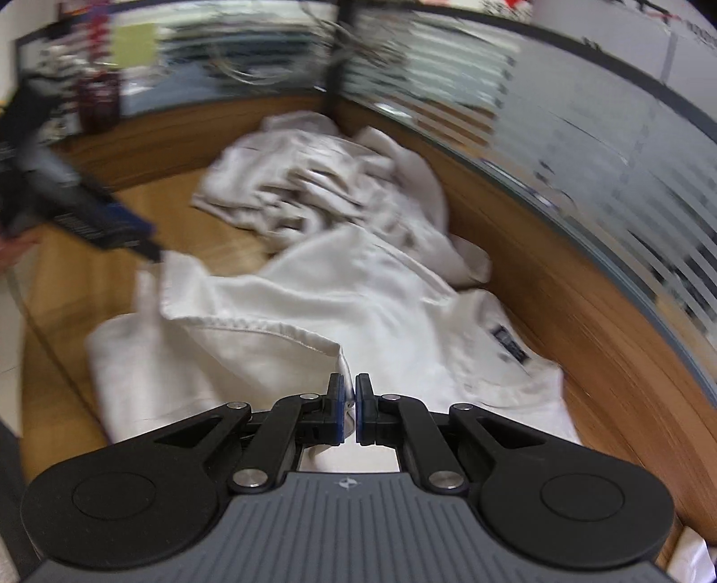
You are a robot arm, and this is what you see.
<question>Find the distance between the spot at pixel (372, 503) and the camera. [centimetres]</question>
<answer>5.0</answer>
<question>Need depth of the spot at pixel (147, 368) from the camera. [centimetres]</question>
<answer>27.8</answer>
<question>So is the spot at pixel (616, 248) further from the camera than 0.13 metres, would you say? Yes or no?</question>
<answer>Yes</answer>
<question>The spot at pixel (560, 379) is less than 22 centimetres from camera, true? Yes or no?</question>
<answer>No</answer>
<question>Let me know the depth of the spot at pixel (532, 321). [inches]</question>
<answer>15.6</answer>
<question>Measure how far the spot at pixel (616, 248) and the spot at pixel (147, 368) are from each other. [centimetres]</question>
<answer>50.6</answer>
